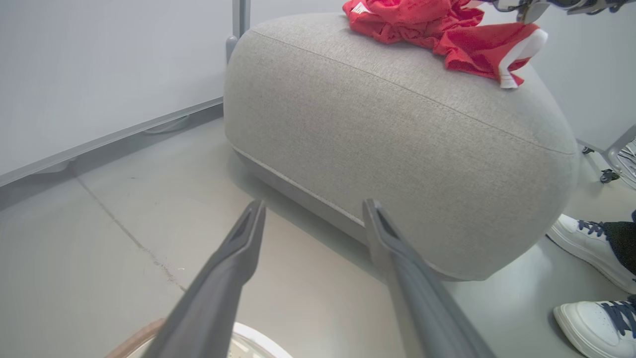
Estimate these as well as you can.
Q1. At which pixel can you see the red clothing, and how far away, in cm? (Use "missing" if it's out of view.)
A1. (427, 25), 33 cm

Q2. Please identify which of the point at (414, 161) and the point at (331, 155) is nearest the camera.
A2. point at (414, 161)

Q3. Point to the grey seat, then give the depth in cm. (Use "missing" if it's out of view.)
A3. (397, 139), 30 cm

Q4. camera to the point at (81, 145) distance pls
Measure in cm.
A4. 46

